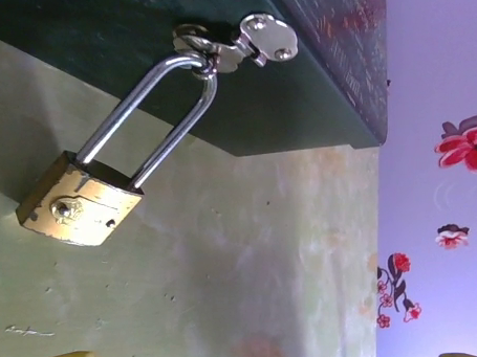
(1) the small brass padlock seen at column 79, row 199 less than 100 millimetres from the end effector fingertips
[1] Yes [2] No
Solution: [1] Yes
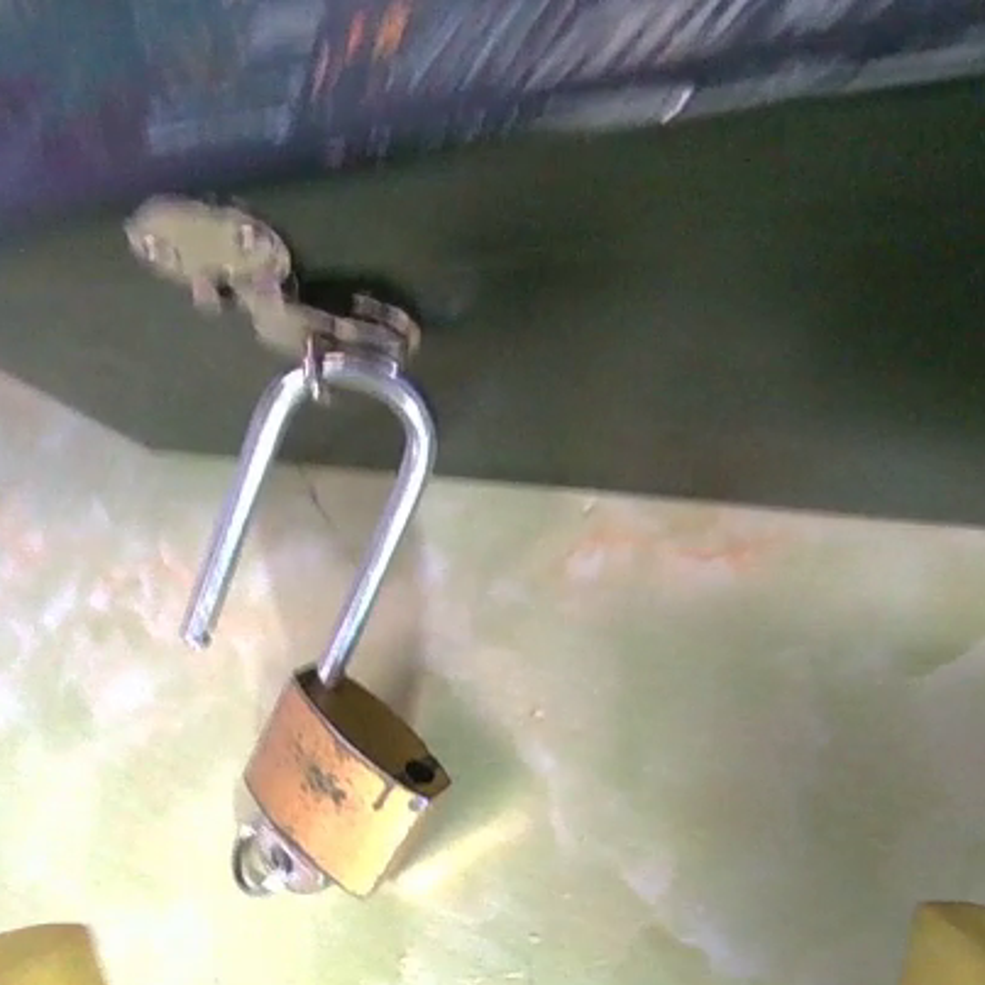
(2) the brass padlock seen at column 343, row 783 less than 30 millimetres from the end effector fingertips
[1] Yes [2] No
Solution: [2] No
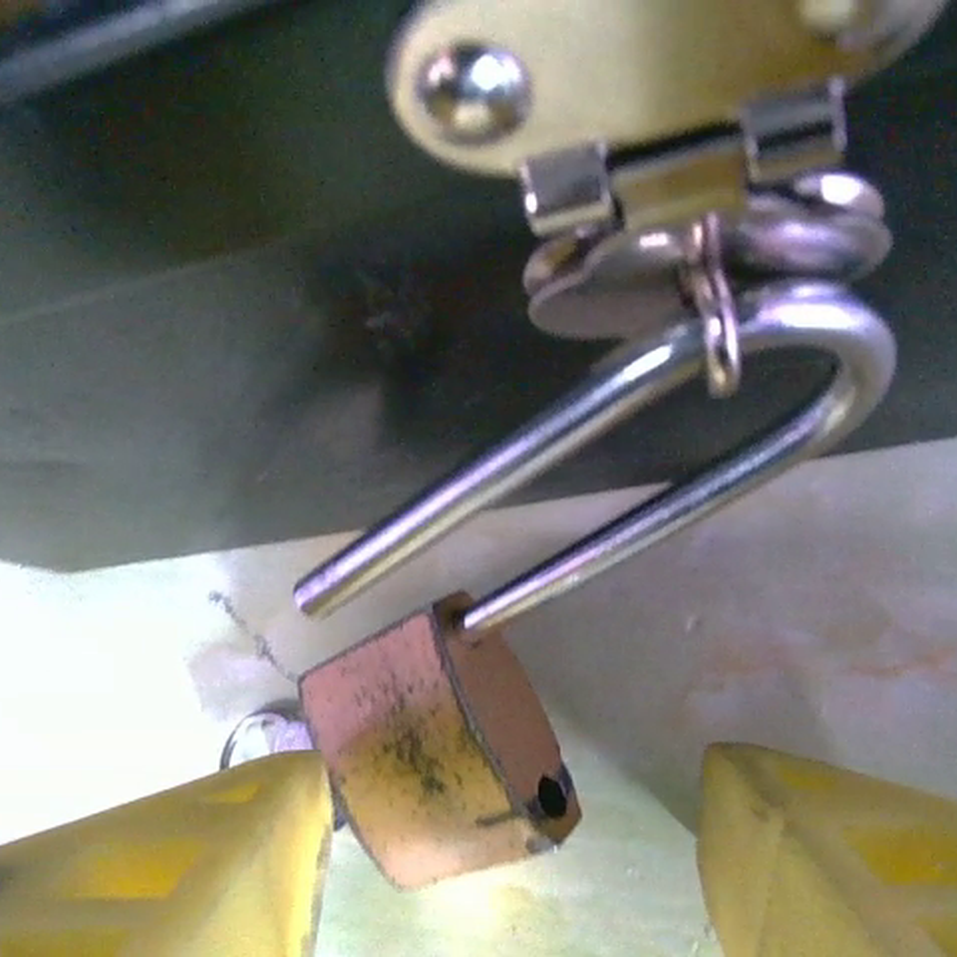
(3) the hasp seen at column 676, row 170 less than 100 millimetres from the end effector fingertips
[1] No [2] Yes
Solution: [2] Yes
